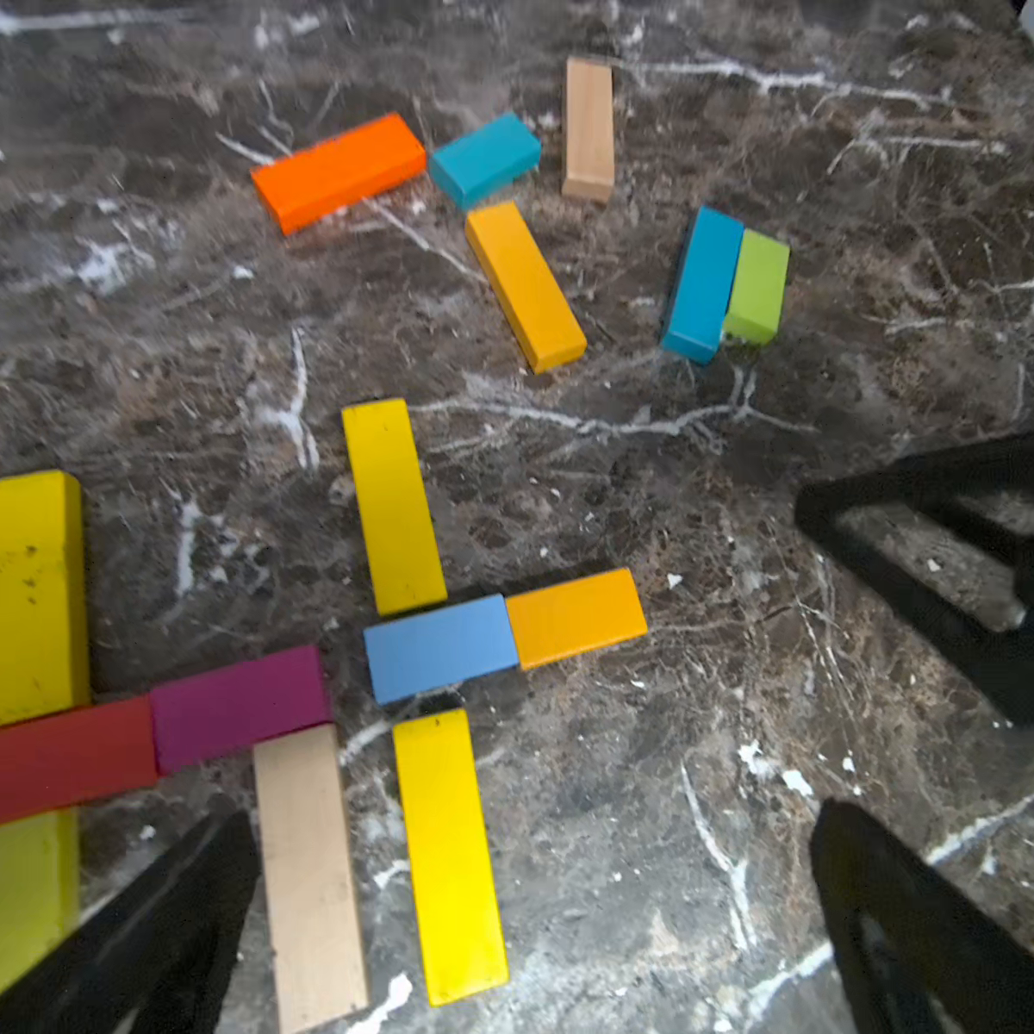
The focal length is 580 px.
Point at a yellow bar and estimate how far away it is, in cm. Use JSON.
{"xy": [570, 619], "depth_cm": 25.5}
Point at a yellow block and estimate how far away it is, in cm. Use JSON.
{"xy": [462, 935], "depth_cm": 21.2}
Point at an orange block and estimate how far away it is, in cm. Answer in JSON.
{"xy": [370, 159], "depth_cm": 31.4}
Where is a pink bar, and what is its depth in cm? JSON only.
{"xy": [226, 708], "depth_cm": 22.1}
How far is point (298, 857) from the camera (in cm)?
21.1
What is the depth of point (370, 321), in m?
0.300
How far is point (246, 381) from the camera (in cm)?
27.8
